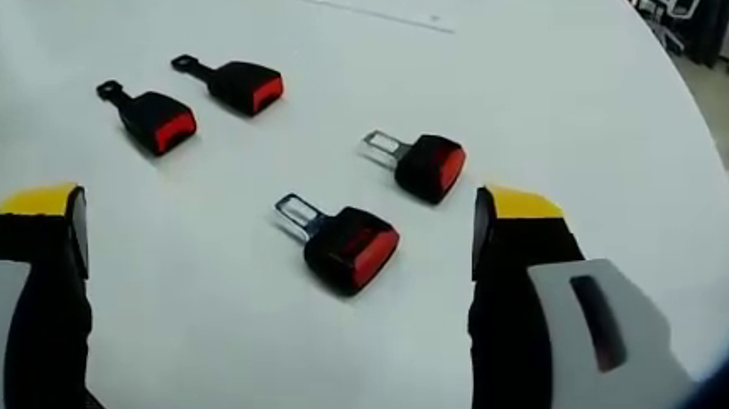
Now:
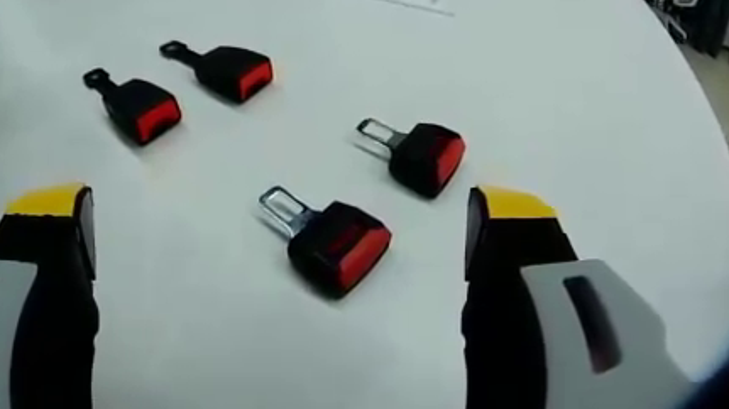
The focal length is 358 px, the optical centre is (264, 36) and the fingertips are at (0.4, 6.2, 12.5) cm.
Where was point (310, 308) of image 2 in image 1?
[323, 306]
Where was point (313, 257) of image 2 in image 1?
[328, 258]
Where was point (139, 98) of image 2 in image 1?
[156, 111]
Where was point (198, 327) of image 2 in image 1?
[219, 325]
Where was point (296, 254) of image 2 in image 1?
[312, 256]
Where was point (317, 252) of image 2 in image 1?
[332, 252]
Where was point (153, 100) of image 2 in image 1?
[169, 113]
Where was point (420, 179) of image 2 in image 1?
[424, 187]
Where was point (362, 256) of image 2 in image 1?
[374, 256]
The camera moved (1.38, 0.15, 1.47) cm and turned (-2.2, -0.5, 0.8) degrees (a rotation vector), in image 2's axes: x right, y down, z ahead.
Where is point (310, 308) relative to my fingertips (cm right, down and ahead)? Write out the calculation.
In image 1: (323, 306)
Lens distortion: too large to triangulate
Estimated depth ≈ 15.8 cm
Right of the camera ≈ 2.6 cm
Down from the camera ≈ 15.4 cm
Offset = (right, down, depth) − fingertips = (2.6, 15.4, 15.8) − (0.4, 6.2, 12.5) = (2.2, 9.2, 3.3) cm
Between the fingers? no
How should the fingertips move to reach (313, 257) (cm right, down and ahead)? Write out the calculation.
In image 1: (328, 258)
Lens distortion: too large to triangulate
Estimated depth ≈ 16.8 cm
Right of the camera ≈ 2.7 cm
Down from the camera ≈ 12.1 cm
Offset = (right, down, depth) − fingertips = (2.7, 12.1, 16.8) − (0.4, 6.2, 12.5) = (2.3, 5.9, 4.3) cm
Between the fingers? no
